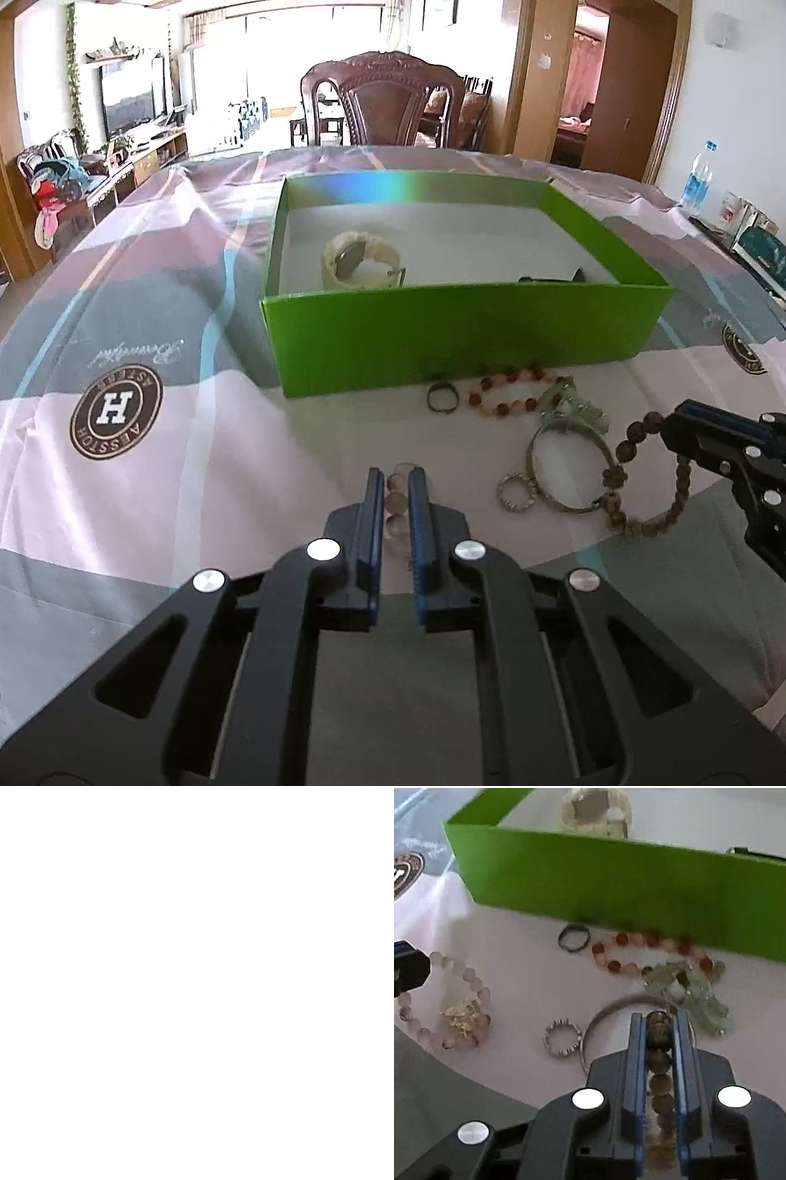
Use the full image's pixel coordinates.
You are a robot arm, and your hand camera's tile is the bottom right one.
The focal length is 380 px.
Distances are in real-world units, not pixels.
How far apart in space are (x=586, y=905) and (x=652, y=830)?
4.79 inches

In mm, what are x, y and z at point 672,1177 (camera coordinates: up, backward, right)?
(-92, -158, 34)

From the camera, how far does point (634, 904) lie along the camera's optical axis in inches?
8.66

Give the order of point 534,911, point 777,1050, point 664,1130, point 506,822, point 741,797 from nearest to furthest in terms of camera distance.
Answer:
point 664,1130 < point 777,1050 < point 534,911 < point 506,822 < point 741,797

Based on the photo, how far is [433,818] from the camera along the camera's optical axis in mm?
394

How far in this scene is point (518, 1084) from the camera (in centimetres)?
19.8

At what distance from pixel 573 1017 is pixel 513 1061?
4.3 cm

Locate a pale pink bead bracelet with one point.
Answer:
[454,1002]

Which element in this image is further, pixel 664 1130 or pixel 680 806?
pixel 680 806

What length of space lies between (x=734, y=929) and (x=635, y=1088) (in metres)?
0.149

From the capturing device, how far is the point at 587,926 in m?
0.255

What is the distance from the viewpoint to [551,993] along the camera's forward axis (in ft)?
0.752

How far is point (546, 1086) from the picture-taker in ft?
0.642

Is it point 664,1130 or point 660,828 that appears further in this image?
point 660,828

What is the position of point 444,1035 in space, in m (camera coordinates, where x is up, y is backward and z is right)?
(-0.033, -0.222, -0.091)

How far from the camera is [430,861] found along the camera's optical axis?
0.338 metres

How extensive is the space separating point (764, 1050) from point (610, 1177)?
0.144 meters

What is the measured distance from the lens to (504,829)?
209mm
